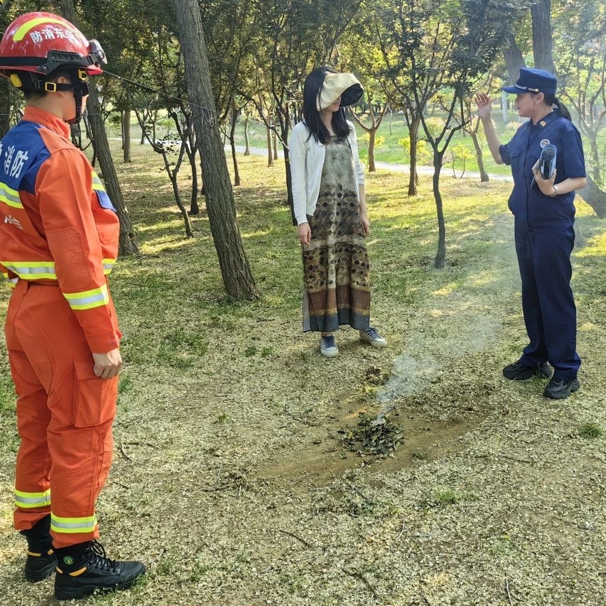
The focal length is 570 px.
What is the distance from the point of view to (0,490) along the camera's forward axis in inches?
120

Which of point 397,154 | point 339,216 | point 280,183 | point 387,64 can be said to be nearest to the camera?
point 339,216

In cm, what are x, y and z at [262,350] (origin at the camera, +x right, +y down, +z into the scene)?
(-34, 40, 479)

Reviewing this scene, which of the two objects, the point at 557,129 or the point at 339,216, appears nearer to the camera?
the point at 557,129

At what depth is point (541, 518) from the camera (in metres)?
2.61

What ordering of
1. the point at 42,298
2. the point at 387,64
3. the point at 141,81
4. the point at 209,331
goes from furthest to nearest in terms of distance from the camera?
the point at 141,81
the point at 387,64
the point at 209,331
the point at 42,298

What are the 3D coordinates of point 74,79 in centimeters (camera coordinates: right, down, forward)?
(-82, -81, 205)

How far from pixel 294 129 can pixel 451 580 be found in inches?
118

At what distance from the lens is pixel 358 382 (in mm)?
4078

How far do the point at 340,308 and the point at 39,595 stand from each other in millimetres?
2809

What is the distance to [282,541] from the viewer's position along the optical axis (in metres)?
2.57

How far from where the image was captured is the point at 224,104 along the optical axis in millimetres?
12391

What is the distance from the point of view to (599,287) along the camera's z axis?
18.9ft

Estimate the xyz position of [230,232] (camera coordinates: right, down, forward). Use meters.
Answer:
(-0.76, -0.74, 5.96)

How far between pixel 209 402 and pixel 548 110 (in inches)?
113

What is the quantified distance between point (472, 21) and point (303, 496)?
17.1 ft

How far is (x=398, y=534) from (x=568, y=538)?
0.73 m

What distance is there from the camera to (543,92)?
11.0 feet

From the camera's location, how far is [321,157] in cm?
401

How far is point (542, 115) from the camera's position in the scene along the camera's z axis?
3420mm

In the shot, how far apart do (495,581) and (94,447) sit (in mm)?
1652

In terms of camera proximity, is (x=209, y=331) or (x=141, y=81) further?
(x=141, y=81)

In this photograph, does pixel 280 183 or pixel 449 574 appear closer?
pixel 449 574
